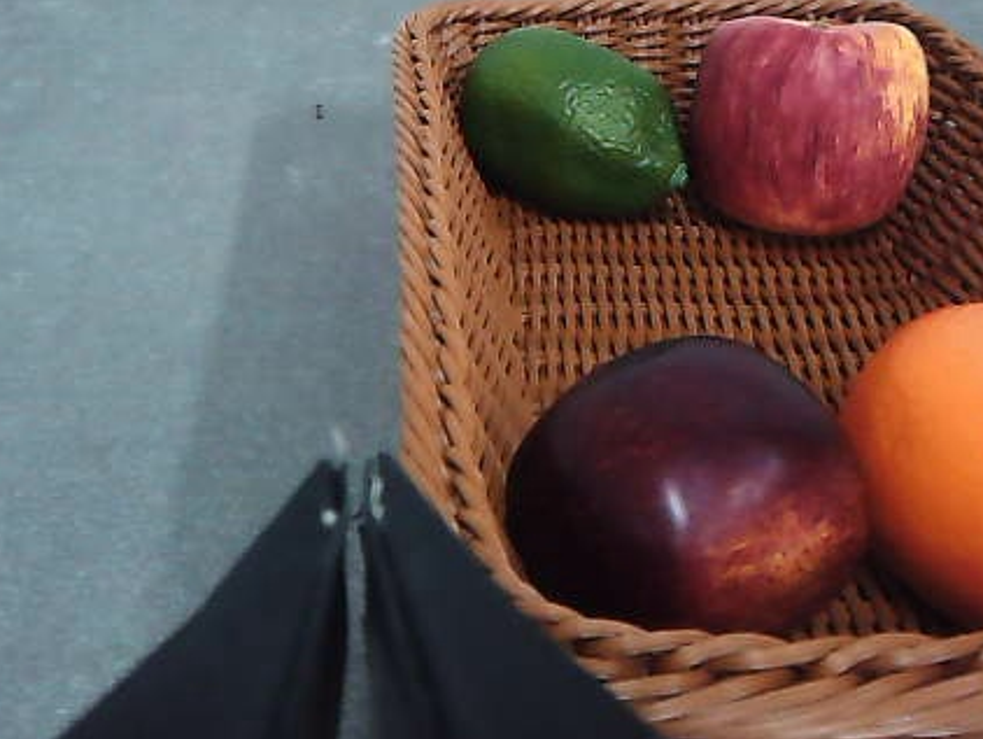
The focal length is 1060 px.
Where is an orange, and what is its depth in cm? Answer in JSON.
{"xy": [979, 458], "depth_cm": 20.1}
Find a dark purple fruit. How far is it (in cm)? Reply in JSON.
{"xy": [686, 483], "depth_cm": 19.3}
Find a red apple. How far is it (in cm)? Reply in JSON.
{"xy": [809, 120], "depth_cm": 31.8}
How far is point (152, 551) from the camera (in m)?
0.265
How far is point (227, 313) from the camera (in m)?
0.346
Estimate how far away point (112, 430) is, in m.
0.301
